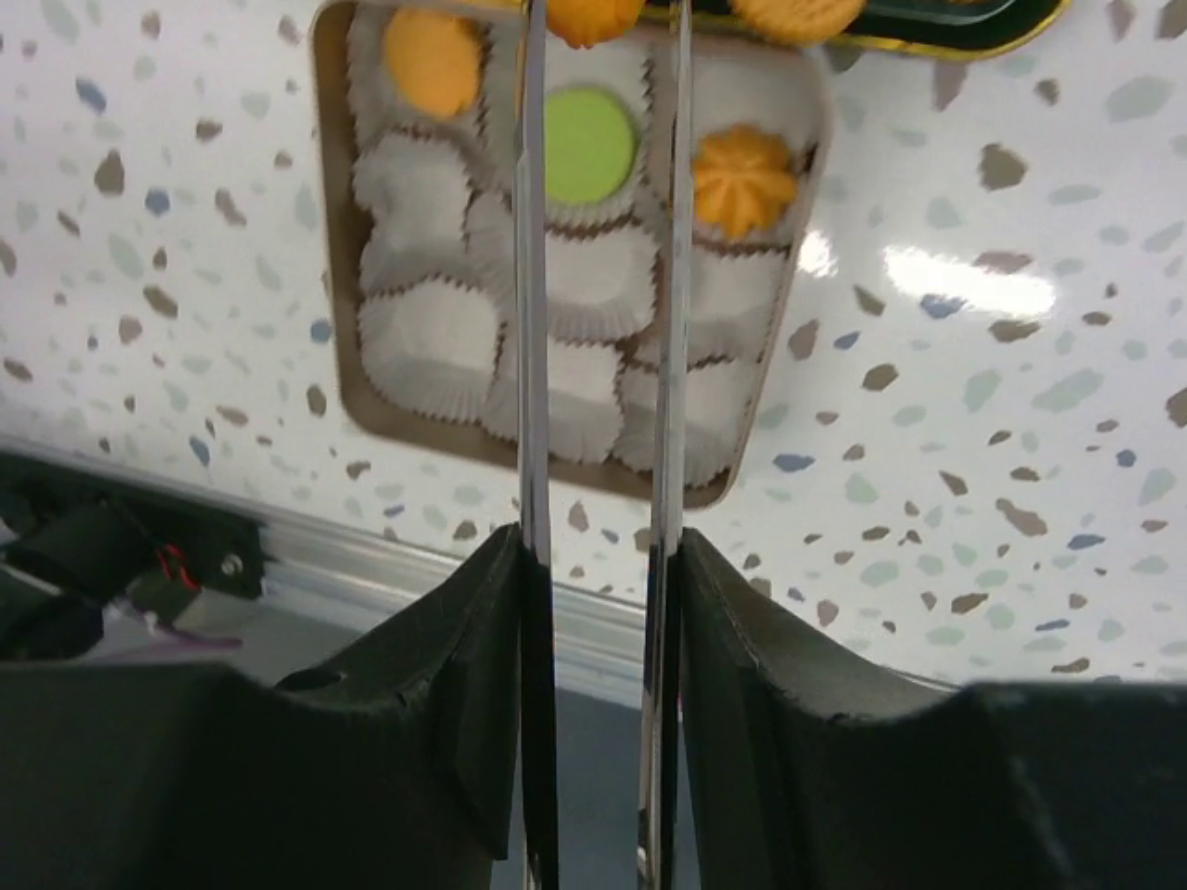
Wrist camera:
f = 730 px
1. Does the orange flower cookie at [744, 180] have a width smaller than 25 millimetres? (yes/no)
No
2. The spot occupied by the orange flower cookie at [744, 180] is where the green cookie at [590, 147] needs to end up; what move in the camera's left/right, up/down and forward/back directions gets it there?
Right: 59 millimetres, down: 18 millimetres and back: 13 millimetres
